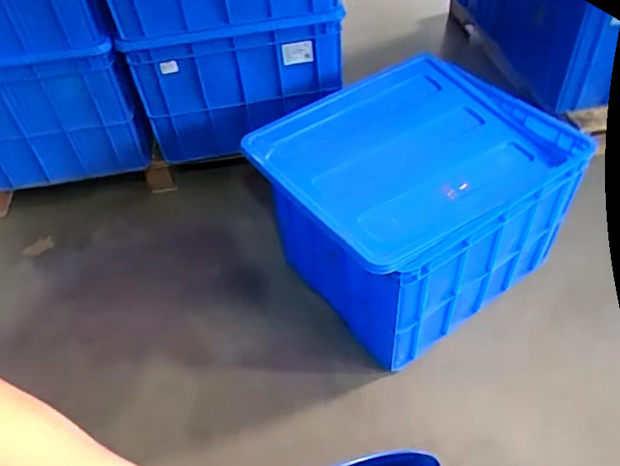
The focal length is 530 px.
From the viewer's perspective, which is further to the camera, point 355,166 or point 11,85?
point 11,85

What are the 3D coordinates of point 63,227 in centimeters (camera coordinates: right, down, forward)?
(-79.4, -1.7, 169.6)

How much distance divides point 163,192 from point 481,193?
3.377 ft

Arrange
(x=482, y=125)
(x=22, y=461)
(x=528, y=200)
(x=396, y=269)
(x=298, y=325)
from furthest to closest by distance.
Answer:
1. (x=298, y=325)
2. (x=482, y=125)
3. (x=528, y=200)
4. (x=396, y=269)
5. (x=22, y=461)

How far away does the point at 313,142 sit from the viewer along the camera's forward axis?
118.0cm

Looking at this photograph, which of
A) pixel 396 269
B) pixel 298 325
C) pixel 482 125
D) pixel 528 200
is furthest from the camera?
pixel 298 325

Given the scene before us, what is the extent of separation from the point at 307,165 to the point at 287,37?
393mm

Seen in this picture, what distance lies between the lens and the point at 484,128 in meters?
1.211

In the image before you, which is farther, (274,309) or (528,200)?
(274,309)

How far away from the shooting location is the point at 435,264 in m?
0.988

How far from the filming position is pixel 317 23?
1.300 meters

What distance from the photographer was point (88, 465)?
0.365m

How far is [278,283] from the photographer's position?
1456 millimetres

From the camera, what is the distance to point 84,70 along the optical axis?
1.323 meters

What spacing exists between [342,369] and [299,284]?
306mm

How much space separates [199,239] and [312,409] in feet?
2.050

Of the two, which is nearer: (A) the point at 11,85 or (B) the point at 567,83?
(A) the point at 11,85

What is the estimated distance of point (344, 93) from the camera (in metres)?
1.261

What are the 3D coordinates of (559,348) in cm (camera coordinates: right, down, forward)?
(51.4, 23.7, 108.4)

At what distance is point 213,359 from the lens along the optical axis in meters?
1.314

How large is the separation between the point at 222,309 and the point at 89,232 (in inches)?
21.32

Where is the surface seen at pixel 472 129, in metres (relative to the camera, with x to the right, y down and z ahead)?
(0.376, -0.239, 1.216)

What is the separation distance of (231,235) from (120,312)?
37.7 centimetres
